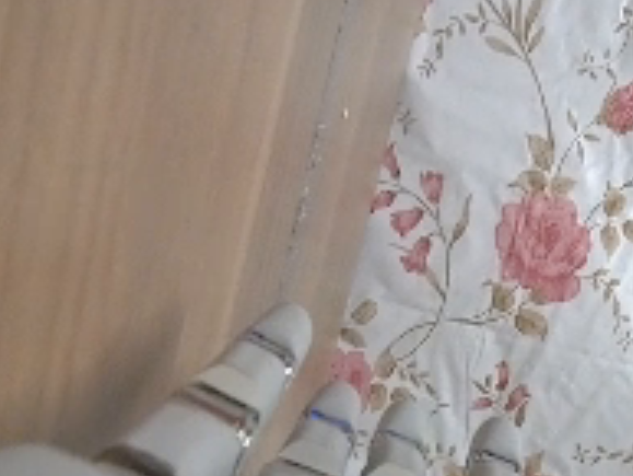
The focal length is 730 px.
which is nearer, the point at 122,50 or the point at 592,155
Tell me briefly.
The point at 122,50 is nearer.

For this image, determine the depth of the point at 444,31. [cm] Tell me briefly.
I'd estimate 59.1cm.

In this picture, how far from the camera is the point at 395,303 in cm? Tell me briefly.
Estimated at 60.0cm.

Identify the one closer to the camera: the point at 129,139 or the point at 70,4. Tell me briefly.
The point at 70,4 is closest.

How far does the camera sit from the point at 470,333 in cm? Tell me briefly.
Its depth is about 58.9cm.

